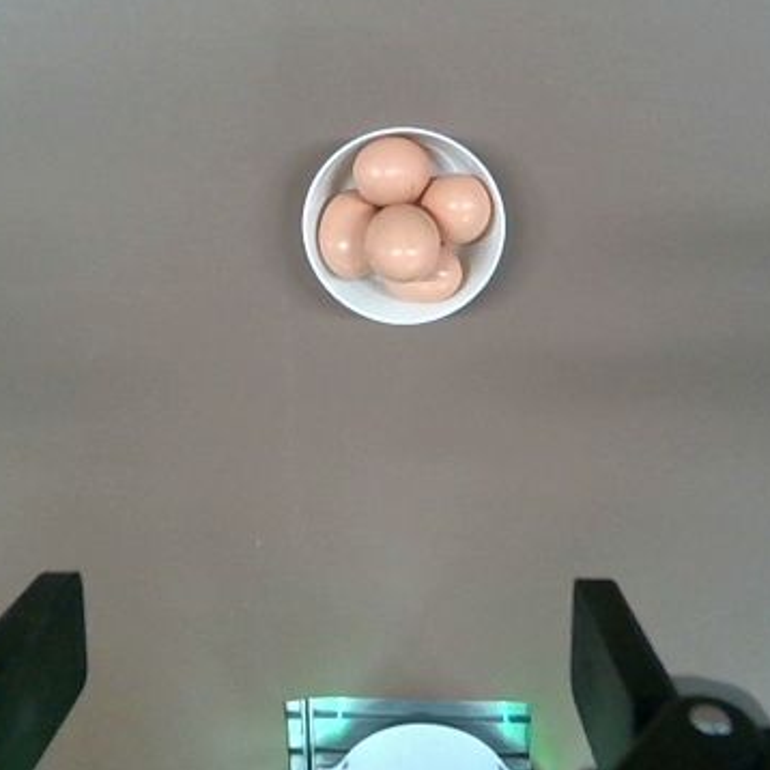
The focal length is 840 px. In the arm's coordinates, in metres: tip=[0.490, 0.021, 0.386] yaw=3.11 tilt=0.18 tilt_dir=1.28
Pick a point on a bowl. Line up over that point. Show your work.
Bowl: at (364, 295)
Where the gripper would land: (391, 236)
Error right in the image ≈ -0.018 m
Error up in the image ≈ -0.045 m
Image right, in the arm's axes = (cos(yaw), sin(yaw)) = (cos(3.11), sin(3.11)) = (-1.000, 0.032)
Image up, in the arm's axes = (-sin(yaw), cos(yaw)) = (-0.032, -1.000)
Move = error right × image right + error up × image up = -0.018 × (-1.000, 0.032) + (-0.045) × (-0.032, -1.000) = (0.019, 0.044) m
Target = tip + move = (0.490, 0.021) + (0.019, 0.044) = (0.509, 0.065) m
Length of the move = √(0.019² + 0.044²) = 0.048 m
Lined up already (within 0.02 m)? 0.048 ≥ 0.02, so no
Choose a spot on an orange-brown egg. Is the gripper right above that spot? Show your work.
Orange-brown egg: at (349, 214)
Where the gripper would land: (391, 236)
Error right in the image ≈ -0.025 m
Error up in the image ≈ 0.008 m
Image right, in the arm's axes = (cos(yaw), sin(yaw)) = (cos(3.11), sin(3.11)) = (-1.000, 0.032)
Image up, in the arm's axes = (-sin(yaw), cos(yaw)) = (-0.032, -1.000)
Move = error right × image right + error up × image up = -0.025 × (-1.000, 0.032) + 0.008 × (-0.032, -1.000) = (0.025, -0.009) m
Target = tip + move = (0.490, 0.021) + (0.025, -0.009) = (0.515, 0.012) m
Length of the move = √(0.025² + (-0.009)²) = 0.027 m
Lined up (within 0.02 m)? 0.027 ≥ 0.02, so no
